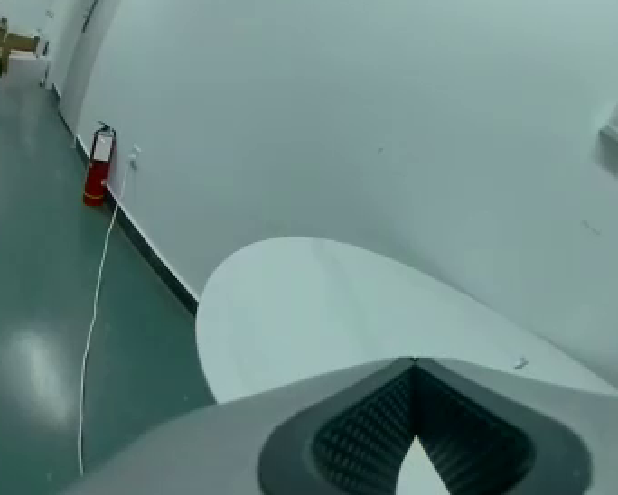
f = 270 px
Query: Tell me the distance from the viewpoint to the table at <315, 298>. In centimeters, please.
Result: 39.4 cm
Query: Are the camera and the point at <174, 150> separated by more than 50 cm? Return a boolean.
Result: True
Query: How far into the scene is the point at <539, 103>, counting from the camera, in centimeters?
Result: 43.5 cm
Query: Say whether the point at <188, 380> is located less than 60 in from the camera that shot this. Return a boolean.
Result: True
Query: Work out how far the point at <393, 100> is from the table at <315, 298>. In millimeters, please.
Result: 559 mm
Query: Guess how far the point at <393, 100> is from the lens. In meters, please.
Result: 0.639 m
